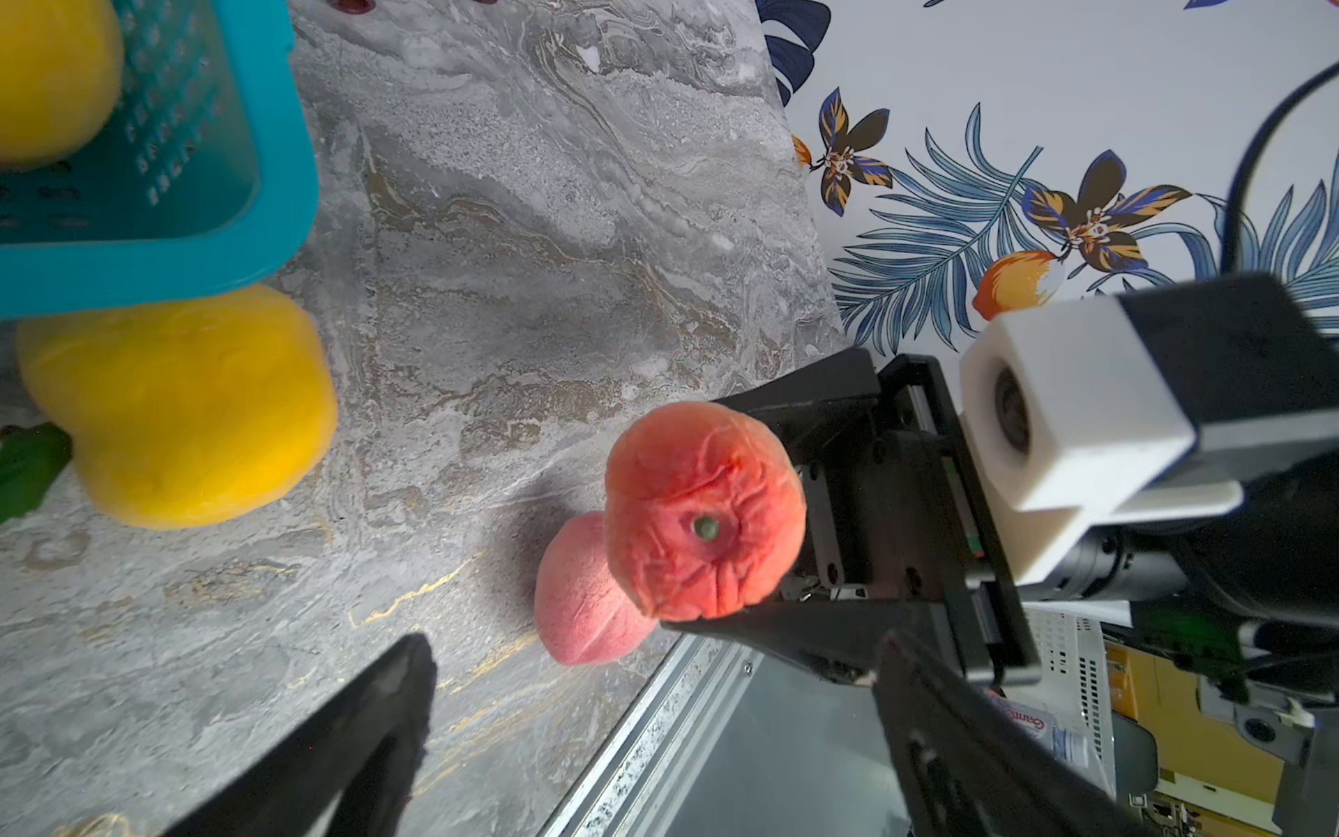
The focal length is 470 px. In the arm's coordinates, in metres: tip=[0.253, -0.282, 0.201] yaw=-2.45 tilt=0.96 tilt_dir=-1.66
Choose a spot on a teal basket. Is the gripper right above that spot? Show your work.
Teal basket: pixel (178, 210)
Where the gripper would land: (384, 552)
Error right in the picture ≈ -0.082 m
Error up in the picture ≈ 0.119 m
Picture right, in the arm's axes = (cos(yaw), sin(yaw)) = (cos(-2.45), sin(-2.45)) = (-0.770, -0.638)
Picture up, in the arm's axes = (-sin(yaw), cos(yaw)) = (0.638, -0.770)
Move = error right × picture right + error up × picture up = -0.082 × (-0.770, -0.638) + 0.119 × (0.638, -0.770) = (0.139, -0.039) m
New position = tip + move = (0.253, -0.282) + (0.139, -0.039) = (0.392, -0.321) m
Distance to move = √(0.139² + (-0.039)²) = 0.144 m
Lined up (within 0.02 m)? 0.144 ≥ 0.02, so no
